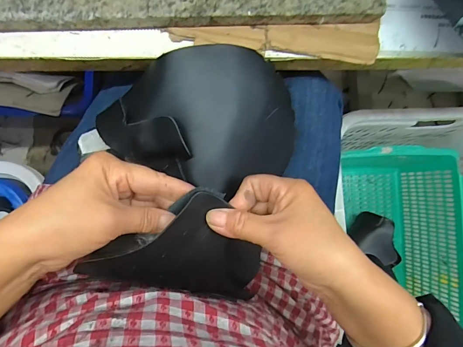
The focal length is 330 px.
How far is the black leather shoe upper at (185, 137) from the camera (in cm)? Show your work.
Edge pixels: (192, 46), (192, 292)
True size ≈ 23.4 cm
Apparent size = 292 - 46 = 246 px
Depth = focal length × true size / apparent size = 330 × 23.4 / 246 = 31.4 cm
